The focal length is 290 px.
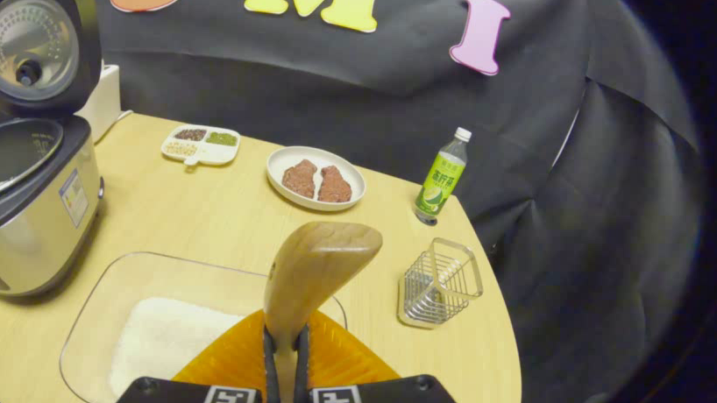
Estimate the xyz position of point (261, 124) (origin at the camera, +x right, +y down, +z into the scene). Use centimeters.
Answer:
(-26.1, -24.5, 72.5)

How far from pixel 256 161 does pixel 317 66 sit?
352mm

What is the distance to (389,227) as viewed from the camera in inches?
20.80

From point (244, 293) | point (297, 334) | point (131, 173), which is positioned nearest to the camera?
point (297, 334)

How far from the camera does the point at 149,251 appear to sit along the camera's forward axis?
0.281 m

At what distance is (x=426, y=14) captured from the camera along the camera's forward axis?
0.617 meters

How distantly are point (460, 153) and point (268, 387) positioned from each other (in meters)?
0.549

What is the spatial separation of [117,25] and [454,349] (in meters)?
1.138

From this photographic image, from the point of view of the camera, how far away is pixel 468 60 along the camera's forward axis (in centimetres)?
69.7

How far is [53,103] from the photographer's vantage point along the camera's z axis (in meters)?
0.166

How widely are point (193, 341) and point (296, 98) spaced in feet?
2.254

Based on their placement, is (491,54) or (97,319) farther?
(491,54)

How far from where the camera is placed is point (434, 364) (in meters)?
0.308

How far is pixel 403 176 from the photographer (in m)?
0.878

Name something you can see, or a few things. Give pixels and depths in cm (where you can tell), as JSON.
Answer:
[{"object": "green bottle", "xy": [441, 176], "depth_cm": 54.8}, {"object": "wire chopstick holder", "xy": [441, 282]}, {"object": "wooden table", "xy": [209, 220], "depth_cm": 37.3}, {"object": "white container", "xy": [102, 103], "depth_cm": 37.5}, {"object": "wooden spoon", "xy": [318, 264], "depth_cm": 8.9}, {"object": "cooker", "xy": [12, 204]}]

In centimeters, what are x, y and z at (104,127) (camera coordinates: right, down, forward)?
(-53.8, -19.3, 40.9)

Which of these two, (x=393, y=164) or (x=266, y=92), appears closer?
(x=266, y=92)

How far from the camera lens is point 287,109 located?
0.714 metres
